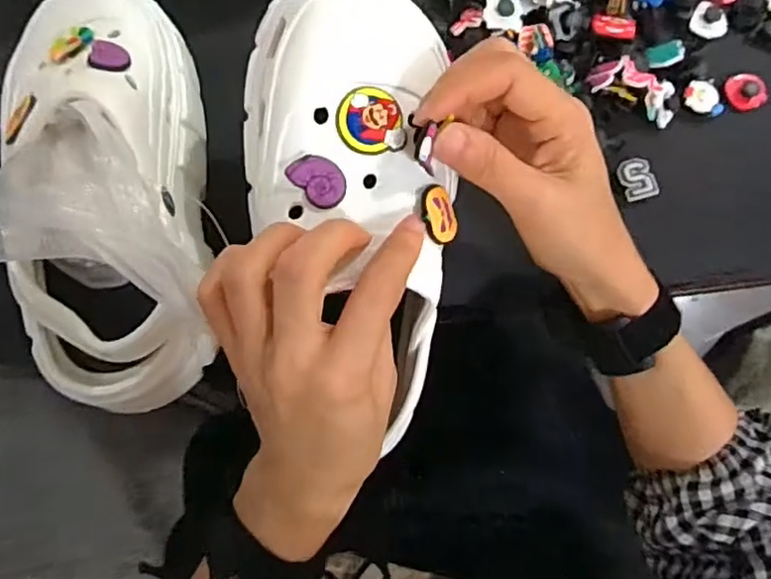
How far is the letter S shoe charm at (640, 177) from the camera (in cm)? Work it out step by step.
Opposite edges: (629, 158), (645, 199)
Real size ≈ 2.8 cm
Apparent size = √((645 − 629)² + (199 − 158)²) = 44 px
Focal length ≈ 630 px
Distance from the camera = focal length × real size ÷ apparent size = 630 × 2.8 ÷ 44 = 40.1 cm
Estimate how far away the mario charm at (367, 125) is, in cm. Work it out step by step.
Opposite edges: (335, 120), (404, 120)
Real size ≈ 3.1 cm
Apparent size = 404 − 335 = 69 px
Distance from the camera = focal length × real size ÷ apparent size = 630 × 3.1 ÷ 69 = 28.3 cm
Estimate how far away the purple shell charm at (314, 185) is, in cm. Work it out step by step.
Opposite edges: (298, 158), (339, 204)
Real size ≈ 2.8 cm
Apparent size = √((339 − 298)² + (204 − 158)²) = 62 px
Distance from the camera = focal length × real size ÷ apparent size = 630 × 2.8 ÷ 62 = 28.5 cm
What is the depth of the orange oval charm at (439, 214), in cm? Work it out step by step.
Opposite edges: (428, 185), (448, 243)
Real size ≈ 2.8 cm
Apparent size = √((448 − 428)² + (243 − 185)²) = 61 px
Distance from the camera = focal length × real size ÷ apparent size = 630 × 2.8 ÷ 61 = 28.9 cm
